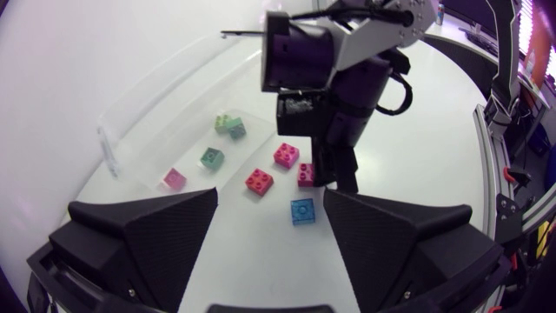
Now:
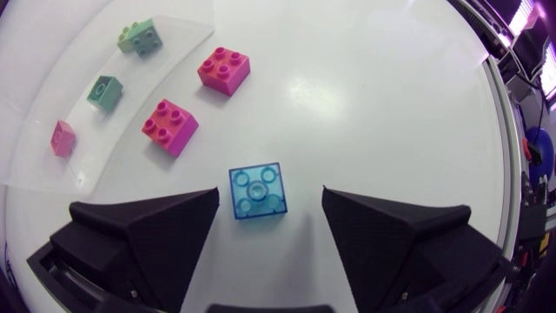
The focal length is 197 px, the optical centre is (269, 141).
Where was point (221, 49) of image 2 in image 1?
[284, 144]
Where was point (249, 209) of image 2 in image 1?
[298, 217]
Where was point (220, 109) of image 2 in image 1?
[284, 175]
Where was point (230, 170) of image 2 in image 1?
[291, 201]
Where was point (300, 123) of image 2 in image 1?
hidden
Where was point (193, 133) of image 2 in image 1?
[271, 185]
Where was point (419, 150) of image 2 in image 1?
[391, 193]
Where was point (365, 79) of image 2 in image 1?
[360, 157]
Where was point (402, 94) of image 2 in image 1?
[384, 162]
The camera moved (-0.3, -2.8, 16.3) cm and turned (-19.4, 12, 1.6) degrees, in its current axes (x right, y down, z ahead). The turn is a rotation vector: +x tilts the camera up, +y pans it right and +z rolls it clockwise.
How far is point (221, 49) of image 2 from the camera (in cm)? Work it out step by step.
In image 1: (284, 144)
Lens distortion: too large to triangulate
Depth by eye ≈ 15.0 cm
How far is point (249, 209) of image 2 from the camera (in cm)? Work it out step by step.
In image 1: (298, 217)
Lens distortion: small
Without the rotation = (298, 217) rotated by (19.4, -12, -1.6) degrees = (257, 146)
Disparity in y = 146 - 209 = -63 px
Pixels from centre = 146 - 141 = 5 px
Depth = (focal length · move down - pixels from centre · move ahead) / disparity = (197 · (-2.8) - 5 · 16.3) / (-63) = (-551.6 - 81.5) / (-63) = -633.1 / (-63) = 10.0 cm
